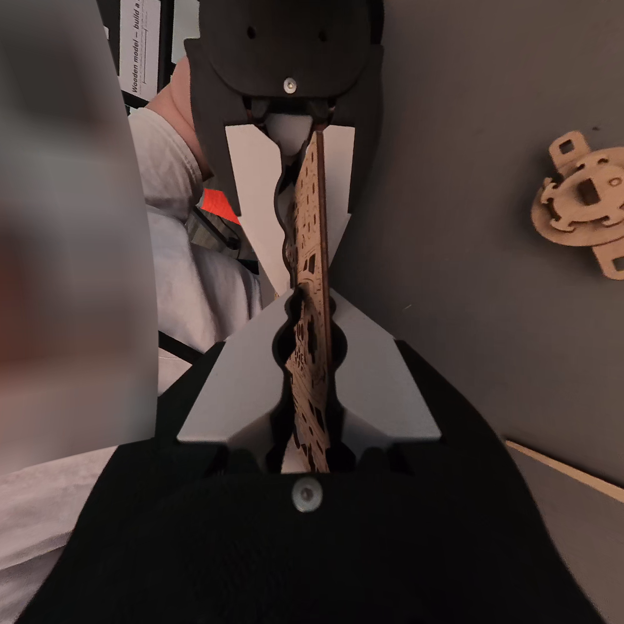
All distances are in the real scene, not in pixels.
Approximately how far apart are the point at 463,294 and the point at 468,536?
0.109 m

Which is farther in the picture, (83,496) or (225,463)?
(83,496)

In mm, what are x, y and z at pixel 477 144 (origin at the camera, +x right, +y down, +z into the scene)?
(80, -81, 127)

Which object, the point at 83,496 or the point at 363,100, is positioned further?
the point at 83,496

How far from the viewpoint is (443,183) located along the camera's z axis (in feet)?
0.457

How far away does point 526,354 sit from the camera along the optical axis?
0.362 ft

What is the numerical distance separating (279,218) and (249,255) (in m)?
1.837

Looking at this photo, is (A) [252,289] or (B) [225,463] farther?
(A) [252,289]

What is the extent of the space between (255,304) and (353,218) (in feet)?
0.674

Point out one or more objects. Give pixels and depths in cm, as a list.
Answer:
- dark grey table (473, 304): 12.7 cm
- sheet (312, 236): 11.7 cm
- thin wooden strip (567, 469): 9.7 cm

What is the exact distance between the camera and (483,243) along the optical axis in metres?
0.124

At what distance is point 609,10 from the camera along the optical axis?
9.3 cm

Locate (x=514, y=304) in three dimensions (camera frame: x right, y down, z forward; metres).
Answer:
(0.088, -0.003, 0.114)

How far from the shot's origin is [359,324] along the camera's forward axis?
4.07 inches

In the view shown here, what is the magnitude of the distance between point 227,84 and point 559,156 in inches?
5.37

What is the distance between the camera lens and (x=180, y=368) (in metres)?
0.283

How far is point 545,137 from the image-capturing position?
0.350 ft

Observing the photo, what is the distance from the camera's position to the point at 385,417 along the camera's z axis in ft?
0.225
